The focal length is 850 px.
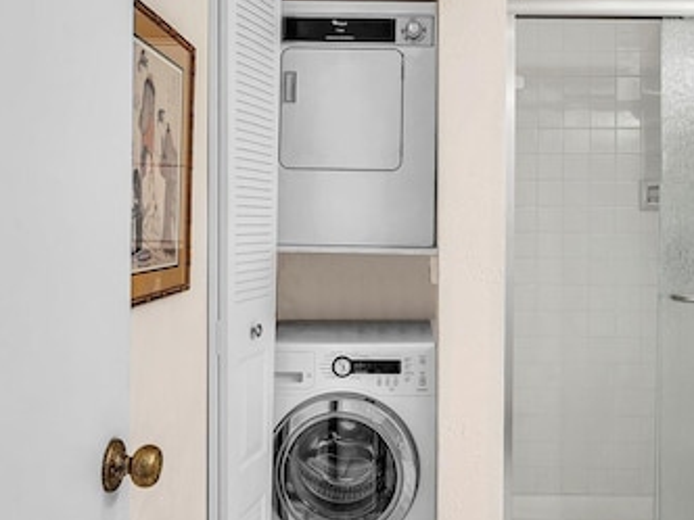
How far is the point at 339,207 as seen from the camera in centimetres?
285

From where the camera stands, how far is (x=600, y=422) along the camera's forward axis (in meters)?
3.75

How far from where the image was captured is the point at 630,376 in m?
3.71

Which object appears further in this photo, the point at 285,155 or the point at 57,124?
the point at 285,155

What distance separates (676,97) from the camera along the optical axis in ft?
8.92

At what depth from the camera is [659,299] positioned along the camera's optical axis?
9.12 feet

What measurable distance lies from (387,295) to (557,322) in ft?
2.77

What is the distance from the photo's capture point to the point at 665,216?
9.00ft

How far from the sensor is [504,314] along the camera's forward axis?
8.92ft

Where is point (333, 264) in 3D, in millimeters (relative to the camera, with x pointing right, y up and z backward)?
(-54, -19, -3564)

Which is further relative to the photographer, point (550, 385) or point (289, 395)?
point (550, 385)

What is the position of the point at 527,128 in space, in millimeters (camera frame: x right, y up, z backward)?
(799, 580, -3714)

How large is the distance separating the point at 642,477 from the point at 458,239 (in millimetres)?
1624

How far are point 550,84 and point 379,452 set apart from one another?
1.67m

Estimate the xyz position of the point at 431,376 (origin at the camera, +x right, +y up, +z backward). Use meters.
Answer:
(0.29, -0.39, -2.84)

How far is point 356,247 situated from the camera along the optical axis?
2849 mm

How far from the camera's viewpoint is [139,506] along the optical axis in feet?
5.86

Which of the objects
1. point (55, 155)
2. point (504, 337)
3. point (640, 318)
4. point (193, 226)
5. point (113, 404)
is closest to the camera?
point (55, 155)

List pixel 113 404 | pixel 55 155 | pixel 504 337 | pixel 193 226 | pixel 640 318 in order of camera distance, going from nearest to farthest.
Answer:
pixel 55 155 < pixel 113 404 < pixel 193 226 < pixel 504 337 < pixel 640 318

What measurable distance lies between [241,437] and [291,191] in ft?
2.76

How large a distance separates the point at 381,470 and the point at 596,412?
132cm

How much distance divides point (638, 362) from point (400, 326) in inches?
45.3

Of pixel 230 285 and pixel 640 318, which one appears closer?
pixel 230 285
